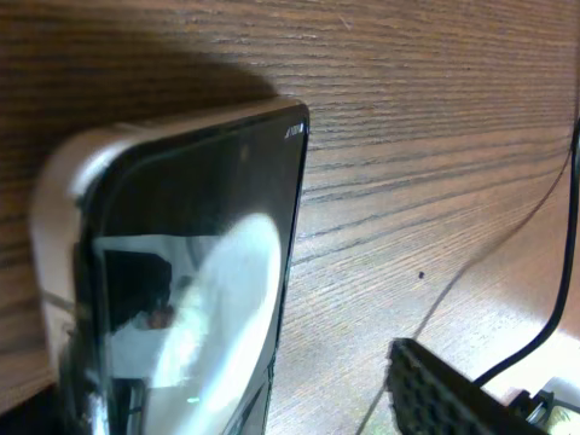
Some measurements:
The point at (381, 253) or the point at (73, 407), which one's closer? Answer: The point at (73, 407)
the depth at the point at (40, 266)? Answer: 77 mm
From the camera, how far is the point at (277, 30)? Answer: 95 mm
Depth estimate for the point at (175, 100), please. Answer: 86 mm
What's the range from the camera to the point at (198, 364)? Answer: 84 mm
